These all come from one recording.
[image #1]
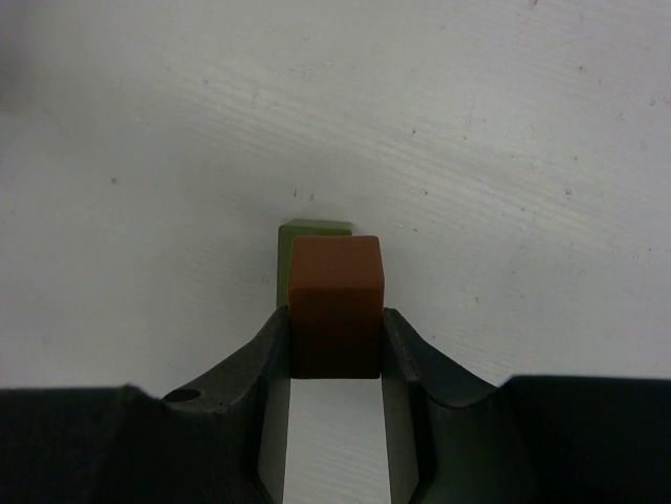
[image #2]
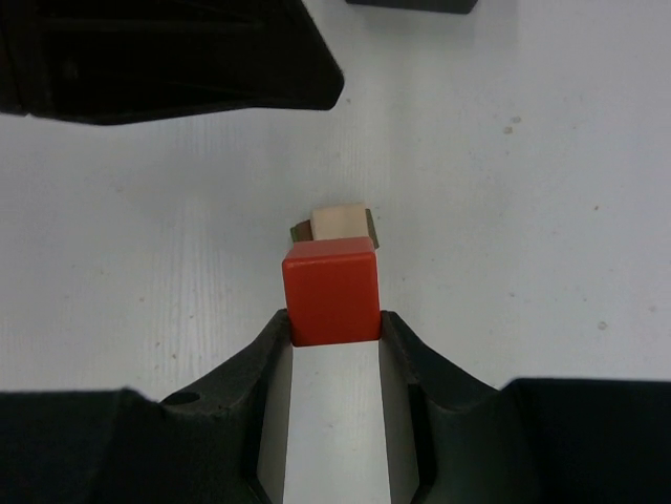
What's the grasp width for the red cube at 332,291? 3.0 cm.
